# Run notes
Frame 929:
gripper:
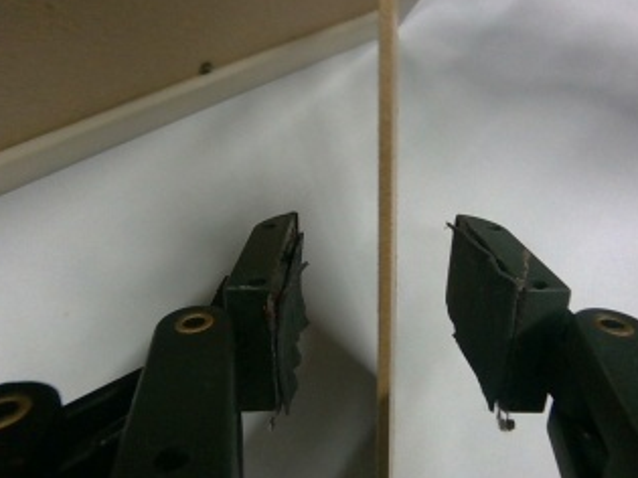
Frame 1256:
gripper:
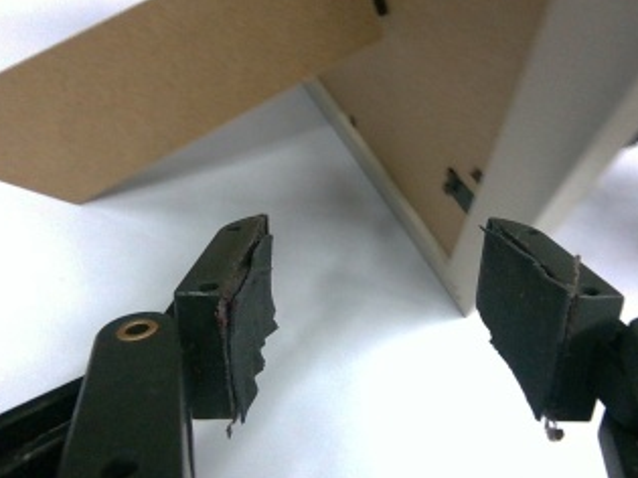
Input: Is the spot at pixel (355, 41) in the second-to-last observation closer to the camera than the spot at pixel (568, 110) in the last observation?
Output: no
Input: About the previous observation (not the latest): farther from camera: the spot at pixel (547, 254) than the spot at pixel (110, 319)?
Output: yes
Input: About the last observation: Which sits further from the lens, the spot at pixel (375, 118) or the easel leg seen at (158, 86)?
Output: the spot at pixel (375, 118)
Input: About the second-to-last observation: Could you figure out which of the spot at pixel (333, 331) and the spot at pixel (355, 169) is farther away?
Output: the spot at pixel (355, 169)
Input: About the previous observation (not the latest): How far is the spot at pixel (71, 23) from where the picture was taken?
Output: 5 inches
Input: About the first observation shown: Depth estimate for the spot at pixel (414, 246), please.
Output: 7 inches
